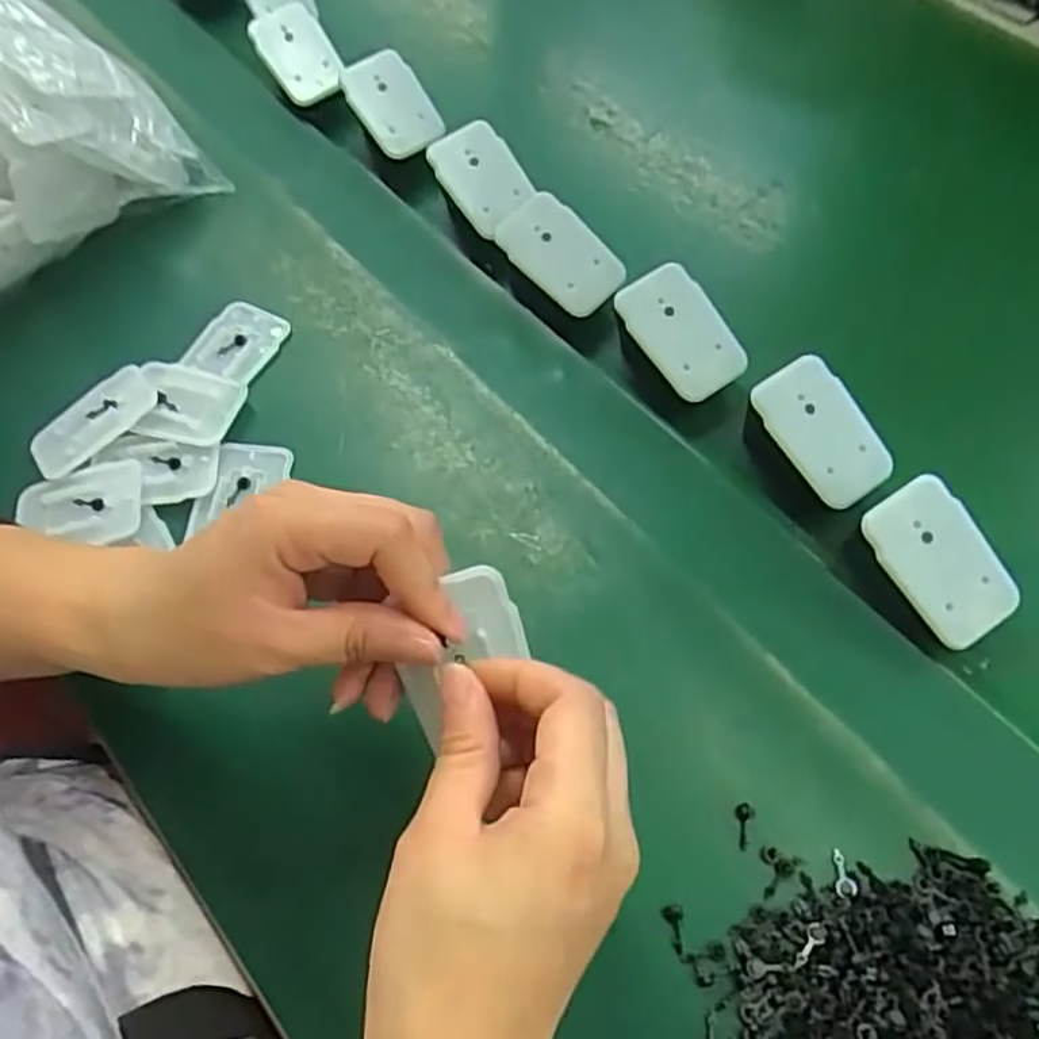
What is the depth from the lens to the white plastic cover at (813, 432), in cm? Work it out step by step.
Opposite edges: (779, 369), (867, 495)
True span parallel to the image plane ≈ 7.0 cm
Apparent span = √((867 - 779)² + (495 - 369)²) = 154 px
Focal length ≈ 800 px
Distance = focal length × true span / apparent span = 800 × 7.0 / 154 = 36.4 cm
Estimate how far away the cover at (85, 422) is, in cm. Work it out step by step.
Opposite edges: (36, 464), (149, 381)
True span parallel to the image plane ≈ 7.3 cm
Apparent span = √((149 - 36)² + (464 - 381)²) = 140 px
Distance = focal length × true span / apparent span = 800 × 7.3 / 140 = 41.7 cm
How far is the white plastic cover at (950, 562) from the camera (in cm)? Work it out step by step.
Opposite edges: (893, 493), (989, 632)
True span parallel to the image plane ≈ 7.1 cm
Apparent span = √((989 - 893)² + (632 - 493)²) = 169 px
Distance = focal length × true span / apparent span = 800 × 7.1 / 169 = 33.6 cm
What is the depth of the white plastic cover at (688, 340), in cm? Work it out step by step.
Opposite edges: (642, 276), (721, 389)
True span parallel to the image plane ≈ 6.9 cm
Apparent span = √((721 - 642)² + (389 - 276)²) = 138 px
Distance = focal length × true span / apparent span = 800 × 6.9 / 138 = 40.0 cm
